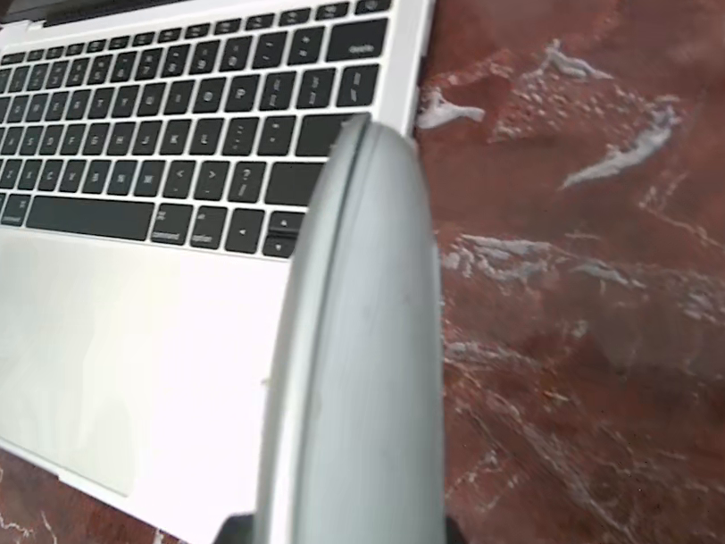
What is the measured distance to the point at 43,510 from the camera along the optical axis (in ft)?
0.848

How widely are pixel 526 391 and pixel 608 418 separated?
22 millimetres

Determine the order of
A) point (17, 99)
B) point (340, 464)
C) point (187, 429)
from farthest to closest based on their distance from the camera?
point (17, 99), point (187, 429), point (340, 464)

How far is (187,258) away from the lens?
0.242 m

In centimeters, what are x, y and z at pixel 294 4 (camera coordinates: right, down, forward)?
(-3.0, -10.7, 24.5)

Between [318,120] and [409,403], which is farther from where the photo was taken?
[318,120]

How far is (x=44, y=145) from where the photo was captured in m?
0.311

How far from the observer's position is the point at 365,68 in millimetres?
220

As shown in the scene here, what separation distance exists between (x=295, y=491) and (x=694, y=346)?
0.128 metres

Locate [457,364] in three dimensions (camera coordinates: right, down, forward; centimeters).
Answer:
(2.9, 2.5, 19.0)

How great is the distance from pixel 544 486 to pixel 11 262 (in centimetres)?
26.8

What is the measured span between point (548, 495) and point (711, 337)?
0.188ft

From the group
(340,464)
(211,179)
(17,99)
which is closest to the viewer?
(340,464)

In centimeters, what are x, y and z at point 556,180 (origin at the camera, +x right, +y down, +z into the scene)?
(6.0, -2.7, 18.8)

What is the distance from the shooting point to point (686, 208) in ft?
0.557

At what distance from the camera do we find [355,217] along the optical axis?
86 mm

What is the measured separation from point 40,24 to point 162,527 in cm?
28.4

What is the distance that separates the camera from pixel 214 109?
253 mm

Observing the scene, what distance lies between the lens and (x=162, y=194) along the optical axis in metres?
0.258

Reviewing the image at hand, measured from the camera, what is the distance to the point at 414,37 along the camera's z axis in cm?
21.2

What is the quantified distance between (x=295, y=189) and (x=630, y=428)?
0.427ft

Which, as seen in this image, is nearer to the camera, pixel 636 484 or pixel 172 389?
pixel 636 484

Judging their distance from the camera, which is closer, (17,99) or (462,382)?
(462,382)
